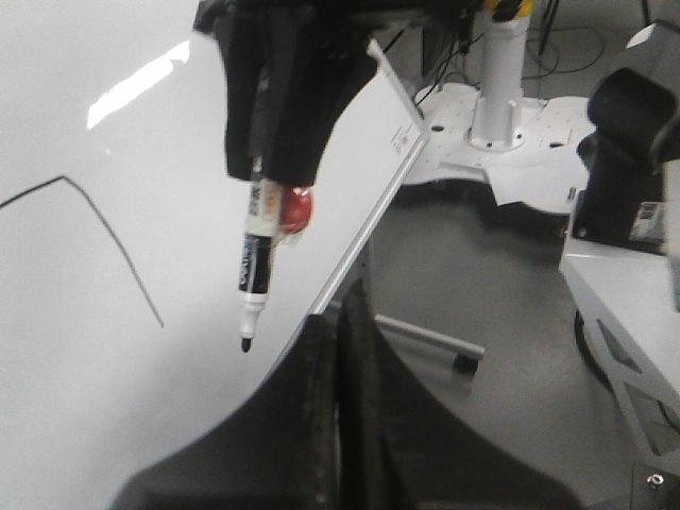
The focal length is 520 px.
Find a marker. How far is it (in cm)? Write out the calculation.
Position in the image: (262, 217)
Endpoints: (242, 253), (272, 257)
Span in pixels = sqrt((272 - 242)**2 + (257 - 253)**2) = 30 px
True span ~ 1.3 cm
Depth = focal length * true span / span in pixels = 520 * 1.3 / 30 = 22.5 cm
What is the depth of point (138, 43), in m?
0.491
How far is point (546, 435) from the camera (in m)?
1.147
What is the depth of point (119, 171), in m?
0.458
